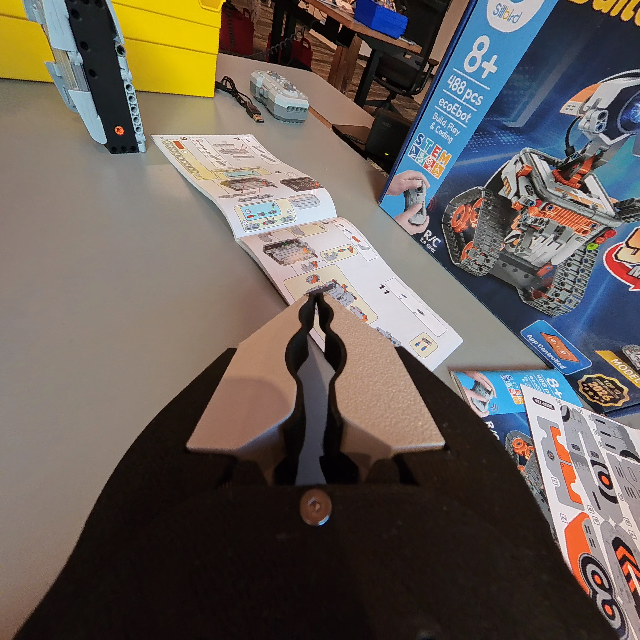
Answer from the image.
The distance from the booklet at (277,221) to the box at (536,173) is 8.7 inches.
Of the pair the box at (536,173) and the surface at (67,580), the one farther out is the box at (536,173).
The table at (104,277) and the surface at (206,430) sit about 6.7 inches from each other.
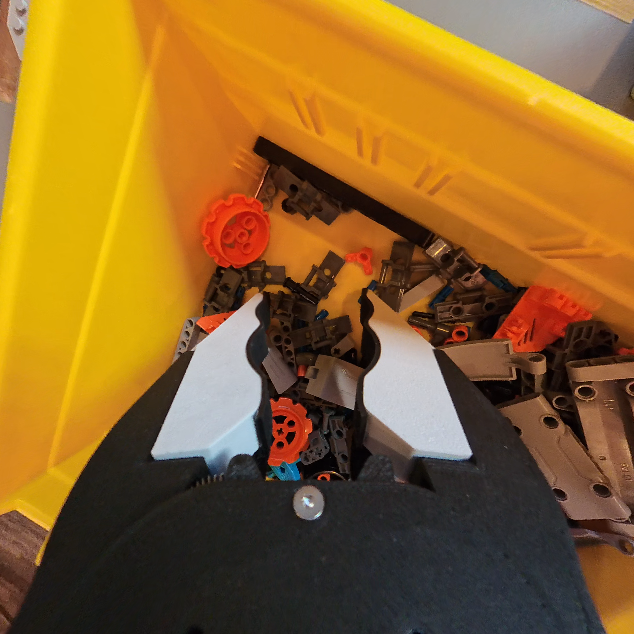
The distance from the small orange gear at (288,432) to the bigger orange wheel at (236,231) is 4.8 inches.
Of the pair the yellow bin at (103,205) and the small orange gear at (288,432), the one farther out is the small orange gear.
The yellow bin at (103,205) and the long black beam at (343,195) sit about 3.9 inches from each other.
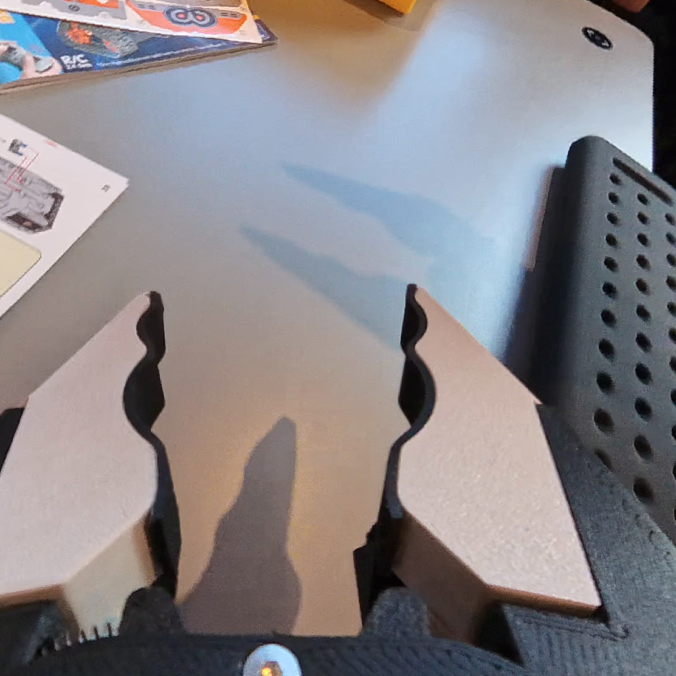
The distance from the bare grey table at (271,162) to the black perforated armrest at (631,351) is 8.6 inches.
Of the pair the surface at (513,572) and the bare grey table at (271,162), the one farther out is the bare grey table at (271,162).
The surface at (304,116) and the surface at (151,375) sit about 9.9 inches from each other.
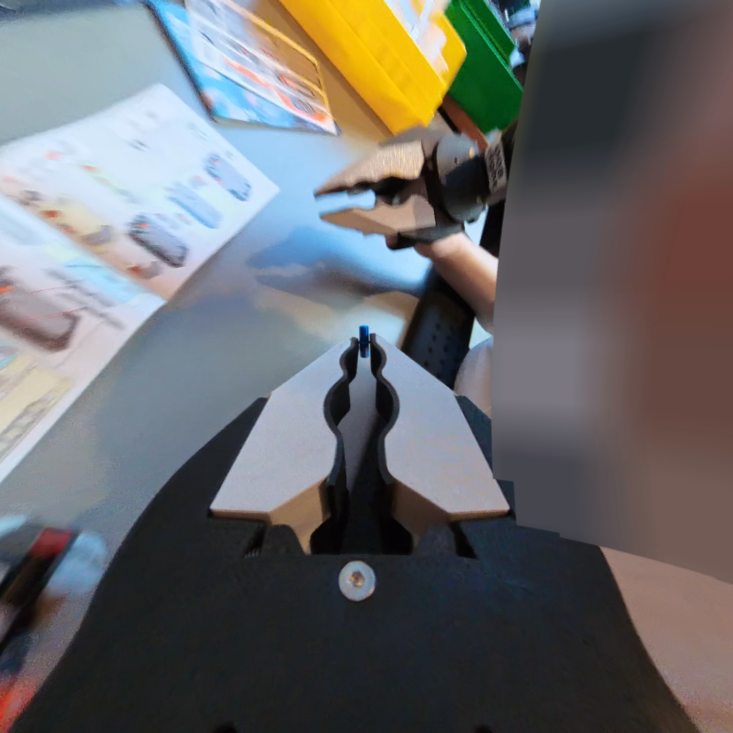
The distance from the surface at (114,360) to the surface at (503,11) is 63.7 inches.
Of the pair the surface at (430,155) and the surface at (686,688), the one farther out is the surface at (430,155).
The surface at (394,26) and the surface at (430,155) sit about 11.9 inches from each other.
